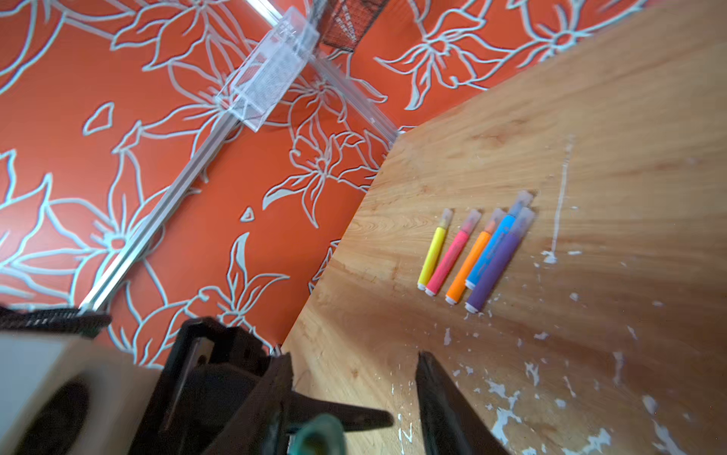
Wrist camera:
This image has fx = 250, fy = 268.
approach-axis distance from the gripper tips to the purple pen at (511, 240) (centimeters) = 19
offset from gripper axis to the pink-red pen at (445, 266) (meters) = 0.13 to the right, 0.13 down
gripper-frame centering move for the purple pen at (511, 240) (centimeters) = 19 to the right, 7 down
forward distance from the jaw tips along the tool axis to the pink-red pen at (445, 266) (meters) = 0.23
